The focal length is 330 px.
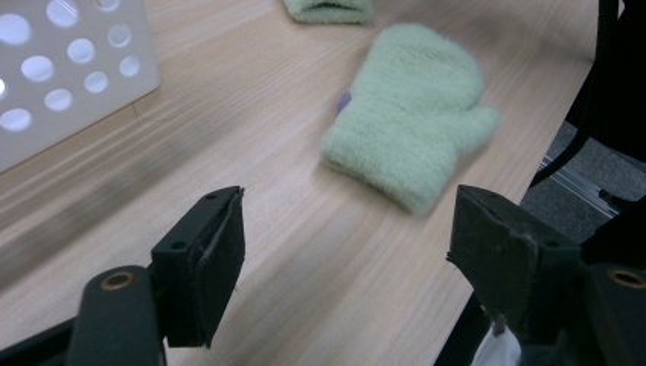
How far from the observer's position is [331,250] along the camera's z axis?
0.140 metres

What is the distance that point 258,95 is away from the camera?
0.578 feet

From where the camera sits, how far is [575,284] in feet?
0.211

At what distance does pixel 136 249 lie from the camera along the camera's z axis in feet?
0.408

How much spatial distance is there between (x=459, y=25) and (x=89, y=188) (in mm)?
266

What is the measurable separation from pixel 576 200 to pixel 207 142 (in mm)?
1148

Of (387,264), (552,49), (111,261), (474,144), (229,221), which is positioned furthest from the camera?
(552,49)

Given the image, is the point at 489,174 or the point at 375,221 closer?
the point at 375,221

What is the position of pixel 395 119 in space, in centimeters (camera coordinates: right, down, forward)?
(3.4, -3.0, 15.6)

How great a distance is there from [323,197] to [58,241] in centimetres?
10.4

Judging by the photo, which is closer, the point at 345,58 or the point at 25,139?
the point at 25,139

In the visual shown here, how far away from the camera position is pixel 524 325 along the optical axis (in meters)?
0.068

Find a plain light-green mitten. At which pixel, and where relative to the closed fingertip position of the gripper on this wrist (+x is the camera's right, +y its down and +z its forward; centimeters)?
(412, 115), offset (3.3, -4.0, 4.6)

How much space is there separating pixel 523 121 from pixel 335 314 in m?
0.174

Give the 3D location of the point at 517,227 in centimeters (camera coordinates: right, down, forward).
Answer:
(4.3, 1.0, 7.2)

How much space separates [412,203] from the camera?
14.6 centimetres

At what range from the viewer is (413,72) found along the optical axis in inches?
7.00

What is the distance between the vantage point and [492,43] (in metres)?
0.251

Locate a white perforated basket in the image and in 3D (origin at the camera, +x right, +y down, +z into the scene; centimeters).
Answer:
(67, 69), at (-9.2, -4.1, 11.9)
